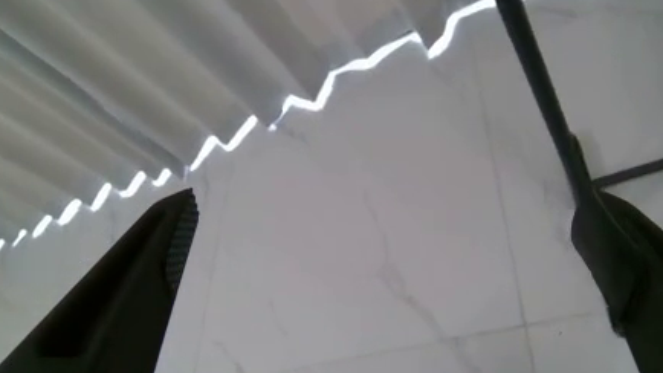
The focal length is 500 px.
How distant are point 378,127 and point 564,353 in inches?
28.10

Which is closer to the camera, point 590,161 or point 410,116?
point 590,161

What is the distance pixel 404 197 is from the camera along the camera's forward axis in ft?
3.693

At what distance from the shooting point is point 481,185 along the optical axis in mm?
1029

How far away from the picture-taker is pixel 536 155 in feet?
3.274

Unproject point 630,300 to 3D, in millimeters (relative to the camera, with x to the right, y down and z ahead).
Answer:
(109, 41, 174)

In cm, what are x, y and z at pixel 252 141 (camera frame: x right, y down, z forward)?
(-24.3, -13.7, 156.2)

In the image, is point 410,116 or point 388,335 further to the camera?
point 410,116

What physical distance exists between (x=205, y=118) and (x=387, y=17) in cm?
62.1

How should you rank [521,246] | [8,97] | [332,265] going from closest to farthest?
[521,246] → [332,265] → [8,97]

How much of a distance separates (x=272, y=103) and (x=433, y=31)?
51.1 cm

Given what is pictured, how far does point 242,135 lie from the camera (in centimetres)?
159.8

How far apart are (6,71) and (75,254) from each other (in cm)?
68.5

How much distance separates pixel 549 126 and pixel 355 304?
0.576 m

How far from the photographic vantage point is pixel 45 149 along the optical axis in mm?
1655

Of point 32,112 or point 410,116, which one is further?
point 32,112

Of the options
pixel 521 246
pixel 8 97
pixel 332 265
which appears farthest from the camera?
pixel 8 97

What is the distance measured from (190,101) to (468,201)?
89.5 centimetres

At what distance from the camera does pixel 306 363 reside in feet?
3.421

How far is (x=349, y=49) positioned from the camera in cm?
146.2

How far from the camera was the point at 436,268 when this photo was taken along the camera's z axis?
38.82 inches

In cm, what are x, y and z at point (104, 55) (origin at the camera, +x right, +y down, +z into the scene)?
(-60.9, -35.0, 136.7)

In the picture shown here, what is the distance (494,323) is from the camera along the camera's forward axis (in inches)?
34.15
